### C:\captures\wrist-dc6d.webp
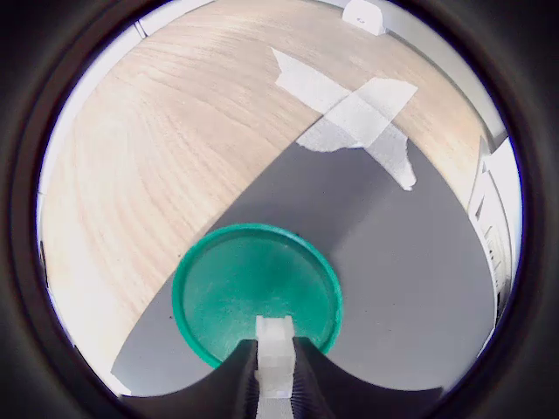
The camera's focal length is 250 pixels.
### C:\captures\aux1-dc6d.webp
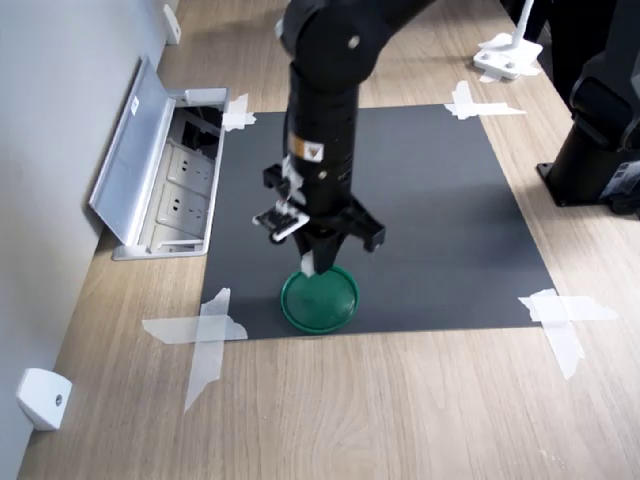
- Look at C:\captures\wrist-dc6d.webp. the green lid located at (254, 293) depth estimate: 11.3 centimeters
